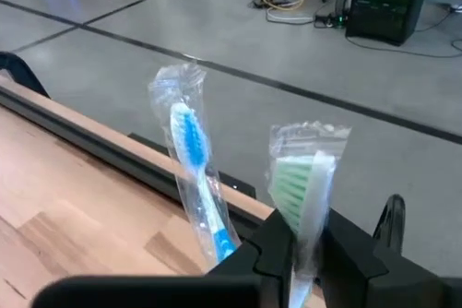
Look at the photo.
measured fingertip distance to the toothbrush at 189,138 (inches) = 2.2
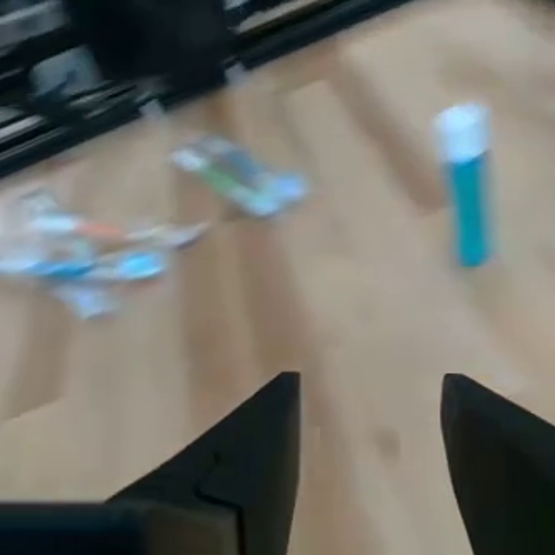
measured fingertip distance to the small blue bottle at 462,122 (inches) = 7.9
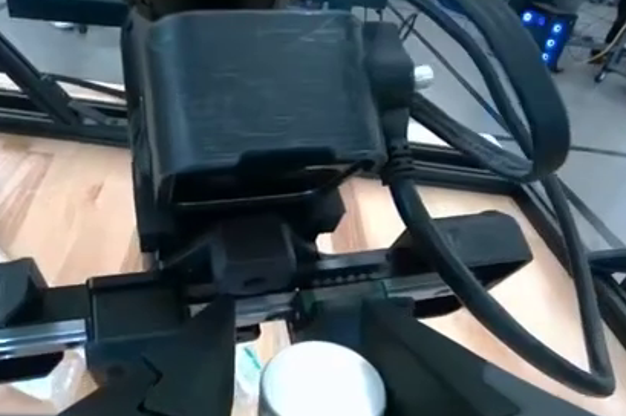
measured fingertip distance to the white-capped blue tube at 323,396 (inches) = 1.0
